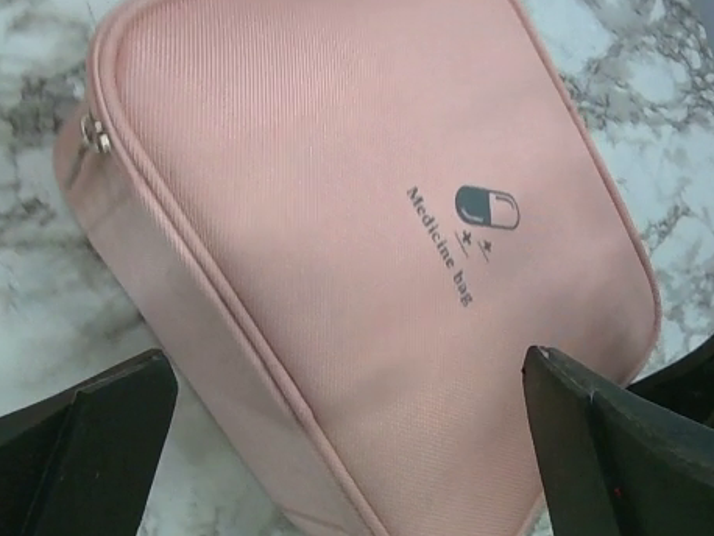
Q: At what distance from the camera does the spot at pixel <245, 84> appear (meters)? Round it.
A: 0.21
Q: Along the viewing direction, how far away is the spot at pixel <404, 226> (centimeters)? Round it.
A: 24
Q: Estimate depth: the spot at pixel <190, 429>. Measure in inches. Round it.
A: 11
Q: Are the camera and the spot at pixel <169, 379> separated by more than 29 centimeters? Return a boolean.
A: False
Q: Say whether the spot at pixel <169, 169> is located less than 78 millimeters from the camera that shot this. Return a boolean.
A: False
